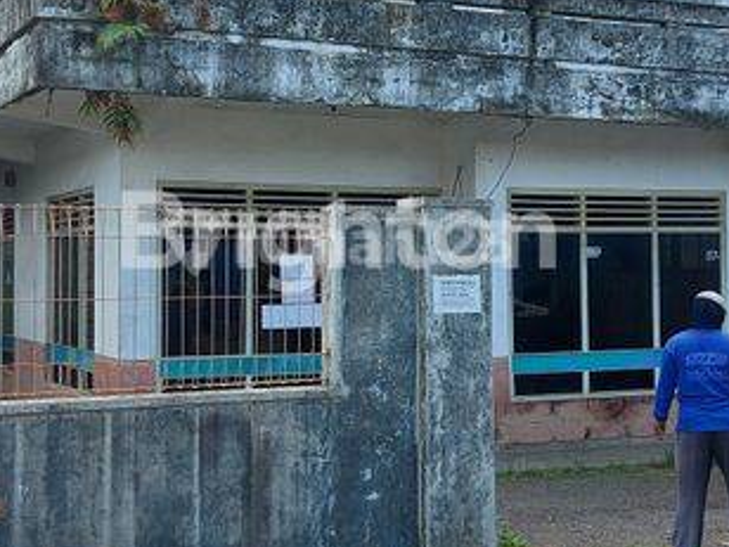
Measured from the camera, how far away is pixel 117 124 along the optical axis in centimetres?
1005

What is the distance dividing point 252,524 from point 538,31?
5.87 m

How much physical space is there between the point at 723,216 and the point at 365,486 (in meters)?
7.25

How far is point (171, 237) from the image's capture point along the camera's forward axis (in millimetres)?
8496

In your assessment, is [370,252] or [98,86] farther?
[98,86]

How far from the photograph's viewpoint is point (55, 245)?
23.9 ft

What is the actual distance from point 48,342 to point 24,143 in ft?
20.5

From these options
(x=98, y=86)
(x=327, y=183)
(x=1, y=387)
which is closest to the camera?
(x=1, y=387)

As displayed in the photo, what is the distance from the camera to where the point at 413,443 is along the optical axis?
289 inches

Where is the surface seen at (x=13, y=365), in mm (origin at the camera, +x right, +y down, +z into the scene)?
(-1798, 471, 6631)

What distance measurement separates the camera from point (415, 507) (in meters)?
7.35

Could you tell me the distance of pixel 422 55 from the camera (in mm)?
10767

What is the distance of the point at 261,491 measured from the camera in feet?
22.9

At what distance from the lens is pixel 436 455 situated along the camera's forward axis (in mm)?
7314

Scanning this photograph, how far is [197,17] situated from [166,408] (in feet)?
13.6

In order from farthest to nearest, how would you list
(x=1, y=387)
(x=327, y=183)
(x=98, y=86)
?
(x=327, y=183) > (x=98, y=86) > (x=1, y=387)

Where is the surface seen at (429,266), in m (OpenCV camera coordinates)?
(0.37, -0.04, 7.36)

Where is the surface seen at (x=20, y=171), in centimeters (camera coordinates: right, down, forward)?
(-380, -112, 1425)

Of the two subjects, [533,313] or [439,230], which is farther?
[533,313]

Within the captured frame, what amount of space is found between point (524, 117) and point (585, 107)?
1.99ft

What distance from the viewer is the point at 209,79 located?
32.8 ft

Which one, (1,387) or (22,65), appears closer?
(1,387)

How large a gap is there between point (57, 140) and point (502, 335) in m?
4.65
